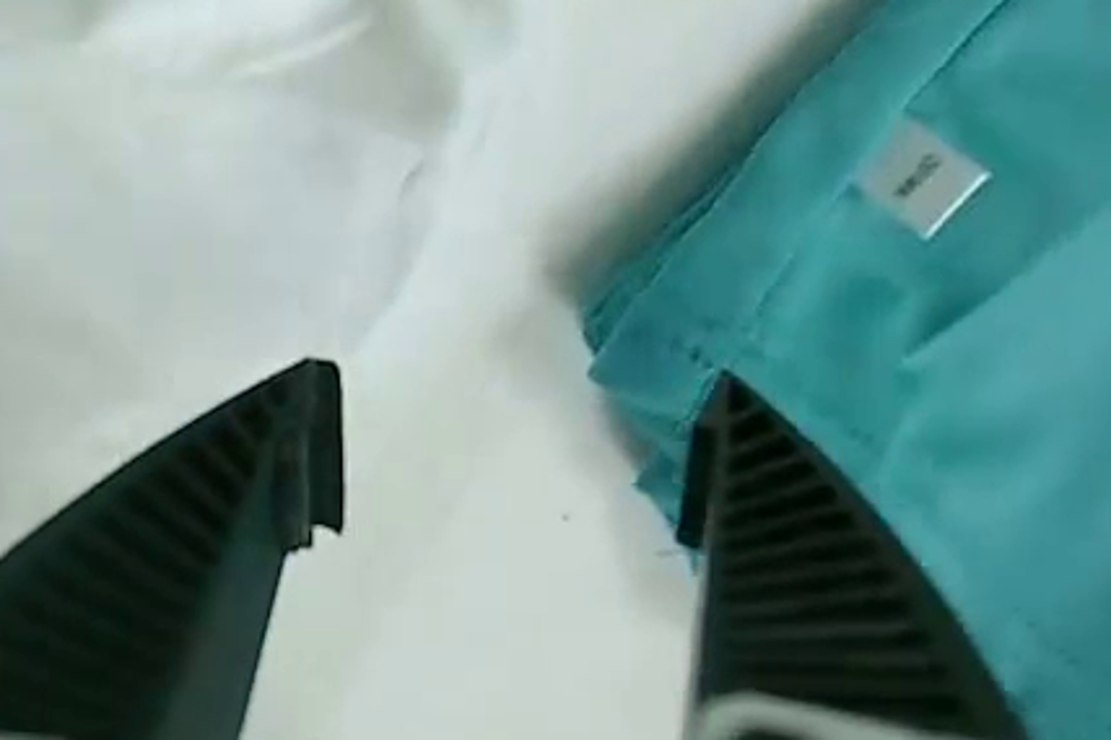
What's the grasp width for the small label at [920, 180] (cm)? approx. 1.5 cm
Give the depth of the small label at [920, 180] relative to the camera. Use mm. approx. 185 mm
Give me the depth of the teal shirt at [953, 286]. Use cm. approx. 19.2 cm
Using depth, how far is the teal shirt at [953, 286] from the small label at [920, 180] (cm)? approx. 2.0 cm
